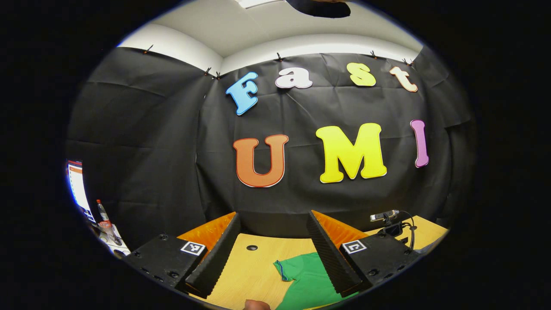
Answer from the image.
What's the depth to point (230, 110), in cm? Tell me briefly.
From the viewpoint of this photo, point (230, 110) is 88.2 cm away.
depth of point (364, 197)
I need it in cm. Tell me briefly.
The depth of point (364, 197) is 51.1 cm.
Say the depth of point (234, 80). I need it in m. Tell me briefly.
Along the camera's viewing axis, point (234, 80) is 0.942 m out.
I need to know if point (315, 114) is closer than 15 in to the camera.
no
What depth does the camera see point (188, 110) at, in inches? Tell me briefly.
Looking through the camera, point (188, 110) is about 30.2 in away.
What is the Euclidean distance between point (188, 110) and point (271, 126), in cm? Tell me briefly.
The distance separating point (188, 110) and point (271, 126) is roughly 60.6 cm.
